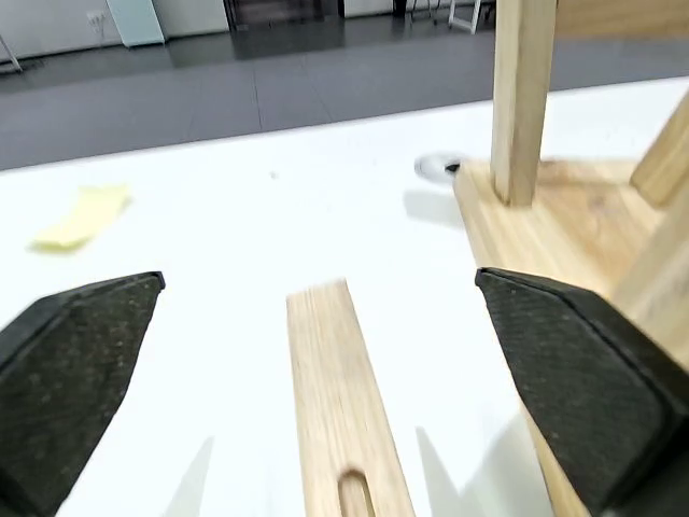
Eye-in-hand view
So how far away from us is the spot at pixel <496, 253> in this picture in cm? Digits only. 19.7
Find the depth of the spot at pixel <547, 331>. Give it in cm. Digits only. 6.8
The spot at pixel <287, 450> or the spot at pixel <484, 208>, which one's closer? spot at pixel <287, 450>
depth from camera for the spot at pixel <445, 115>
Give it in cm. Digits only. 38.4
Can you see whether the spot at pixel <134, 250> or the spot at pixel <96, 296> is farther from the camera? spot at pixel <134, 250>
